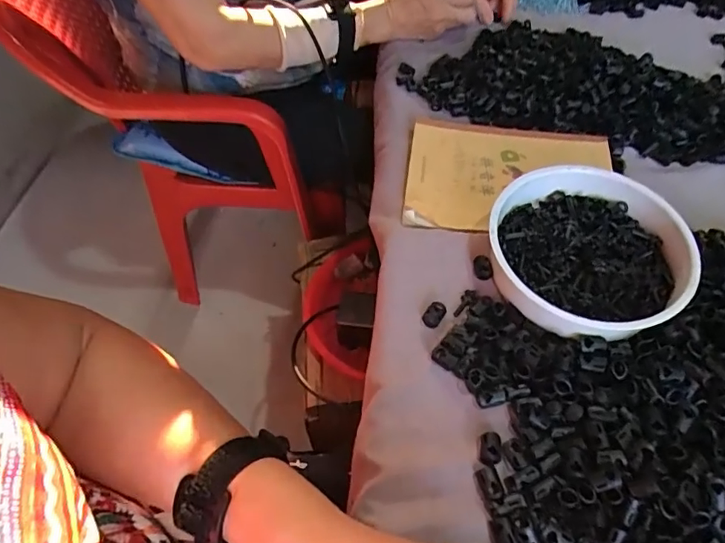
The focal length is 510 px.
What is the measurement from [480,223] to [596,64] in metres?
0.253

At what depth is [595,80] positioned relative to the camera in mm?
540

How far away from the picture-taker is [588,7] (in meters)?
0.686

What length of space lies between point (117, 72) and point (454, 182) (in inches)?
20.99

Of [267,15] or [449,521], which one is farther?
[267,15]

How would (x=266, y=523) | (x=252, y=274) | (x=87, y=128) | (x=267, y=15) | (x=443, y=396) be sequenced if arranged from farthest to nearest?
(x=252, y=274), (x=87, y=128), (x=267, y=15), (x=443, y=396), (x=266, y=523)

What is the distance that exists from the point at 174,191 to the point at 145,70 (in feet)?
0.650

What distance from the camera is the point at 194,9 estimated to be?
1.731ft

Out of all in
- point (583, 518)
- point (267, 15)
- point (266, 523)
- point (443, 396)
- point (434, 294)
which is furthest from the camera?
point (267, 15)

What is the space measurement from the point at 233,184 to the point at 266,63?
0.740ft

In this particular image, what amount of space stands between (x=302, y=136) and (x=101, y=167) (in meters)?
0.535

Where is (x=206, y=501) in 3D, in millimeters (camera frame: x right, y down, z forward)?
(-84, 126, 285)

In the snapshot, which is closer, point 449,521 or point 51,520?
point 51,520

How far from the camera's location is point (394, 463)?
33.9 centimetres

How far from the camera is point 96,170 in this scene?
44.38 inches

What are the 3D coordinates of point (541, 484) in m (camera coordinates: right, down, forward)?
(0.117, 0.138, 0.320)

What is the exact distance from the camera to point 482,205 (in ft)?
1.586

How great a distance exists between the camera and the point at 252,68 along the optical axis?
0.628 m

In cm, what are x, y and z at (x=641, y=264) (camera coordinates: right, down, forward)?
(23.3, -0.6, 40.5)

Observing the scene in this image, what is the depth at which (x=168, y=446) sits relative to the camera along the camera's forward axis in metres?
0.300

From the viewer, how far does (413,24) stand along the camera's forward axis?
63.2 centimetres

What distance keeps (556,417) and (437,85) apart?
15.91 inches

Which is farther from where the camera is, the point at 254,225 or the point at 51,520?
the point at 254,225
